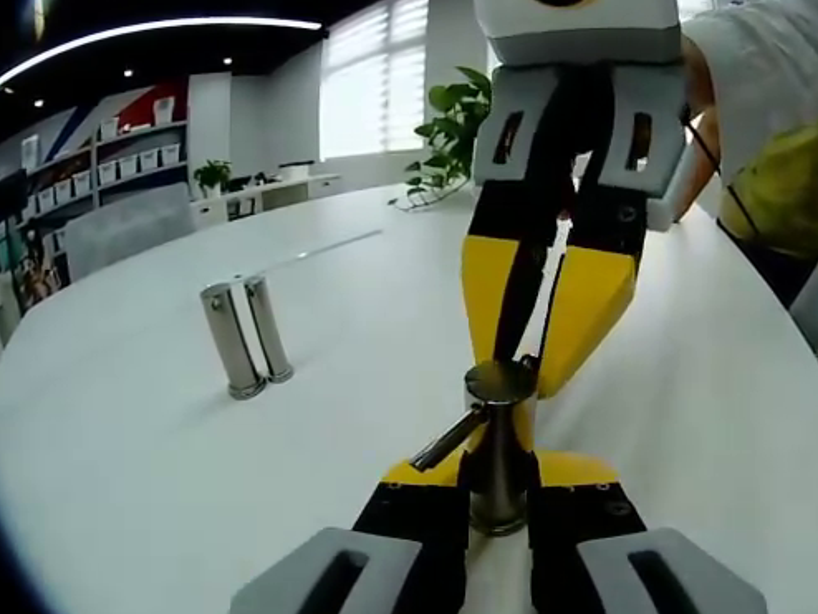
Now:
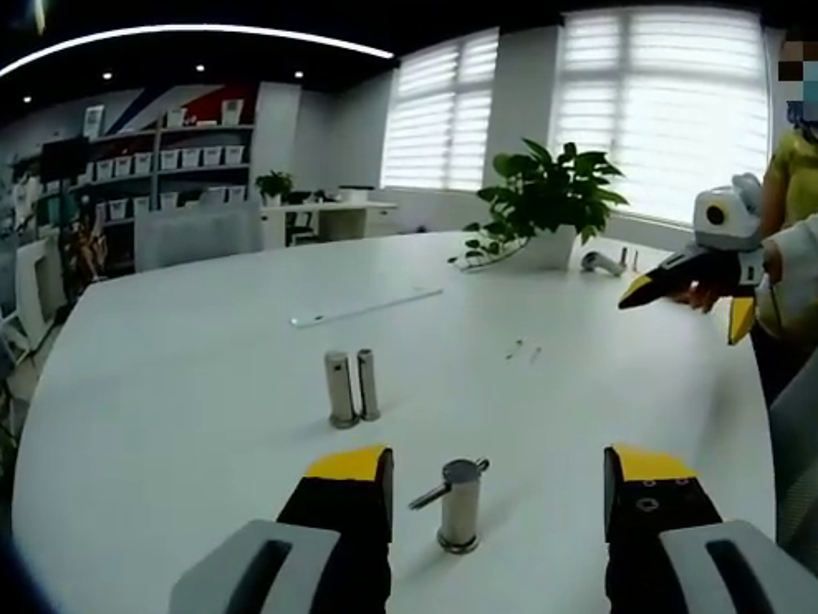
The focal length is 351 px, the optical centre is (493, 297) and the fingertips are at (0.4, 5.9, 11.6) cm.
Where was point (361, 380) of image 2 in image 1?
[257, 327]
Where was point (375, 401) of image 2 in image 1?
[281, 353]
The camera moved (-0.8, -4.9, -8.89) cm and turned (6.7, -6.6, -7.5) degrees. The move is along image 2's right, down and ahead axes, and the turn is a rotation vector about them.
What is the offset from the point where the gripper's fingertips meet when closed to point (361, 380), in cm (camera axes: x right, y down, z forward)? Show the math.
Match in image 1: (257, 327)
Lens distortion: too large to triangulate
Depth by eye ≈ 26.7 cm
Right of the camera ≈ -10.9 cm
Down from the camera ≈ 6.8 cm
Offset = (right, down, depth) - fingertips = (-10.9, 6.8, 26.7) - (0.4, 5.9, 11.6) = (-11.3, 0.9, 15.1) cm
Between the fingers? no
